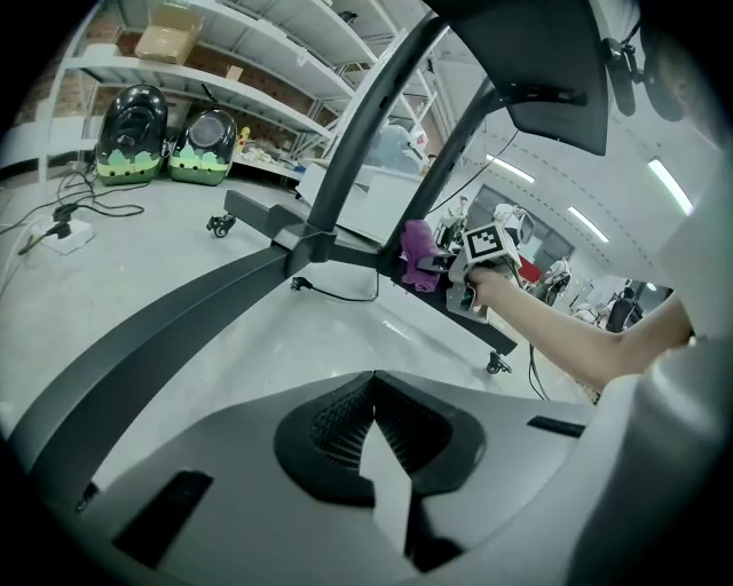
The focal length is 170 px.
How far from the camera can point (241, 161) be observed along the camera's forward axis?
0.838 metres

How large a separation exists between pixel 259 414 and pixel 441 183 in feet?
1.455

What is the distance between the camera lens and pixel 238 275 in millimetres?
135

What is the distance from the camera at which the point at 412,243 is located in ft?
1.231

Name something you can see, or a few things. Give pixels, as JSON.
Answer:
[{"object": "dark panel", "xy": [538, 70]}]

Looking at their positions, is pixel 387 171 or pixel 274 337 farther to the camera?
pixel 387 171

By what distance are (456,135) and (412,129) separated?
2321 mm

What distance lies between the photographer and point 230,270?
13.4 cm

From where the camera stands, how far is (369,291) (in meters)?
0.490

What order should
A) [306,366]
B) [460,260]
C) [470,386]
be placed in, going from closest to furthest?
[306,366] < [460,260] < [470,386]

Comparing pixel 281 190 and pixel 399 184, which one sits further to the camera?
pixel 281 190

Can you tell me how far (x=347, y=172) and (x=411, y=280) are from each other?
244 mm

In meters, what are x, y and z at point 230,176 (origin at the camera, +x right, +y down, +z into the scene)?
(-1.066, -0.850, 0.982)

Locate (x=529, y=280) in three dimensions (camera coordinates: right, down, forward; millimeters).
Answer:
(2575, -100, 2204)

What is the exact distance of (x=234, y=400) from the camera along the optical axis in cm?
14.1

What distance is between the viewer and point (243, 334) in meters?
0.209

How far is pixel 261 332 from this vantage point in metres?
0.227

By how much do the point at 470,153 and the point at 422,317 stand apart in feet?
18.161
